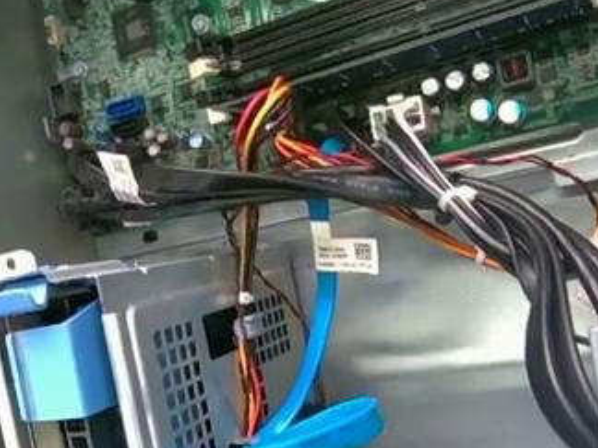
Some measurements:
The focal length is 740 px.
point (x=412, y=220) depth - 10.6 inches
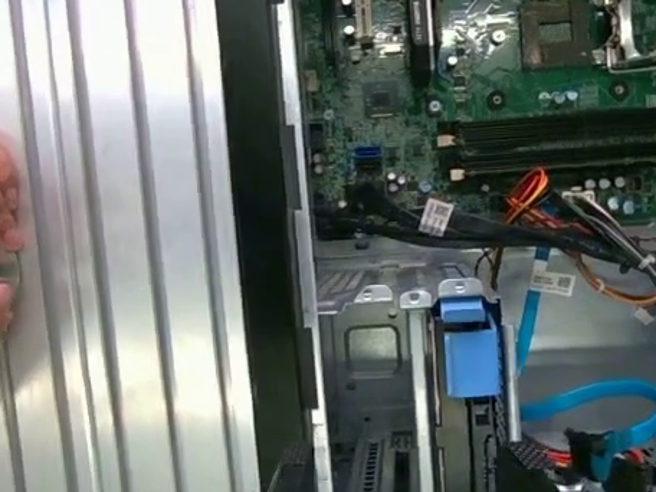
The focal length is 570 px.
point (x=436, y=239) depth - 11.5 inches
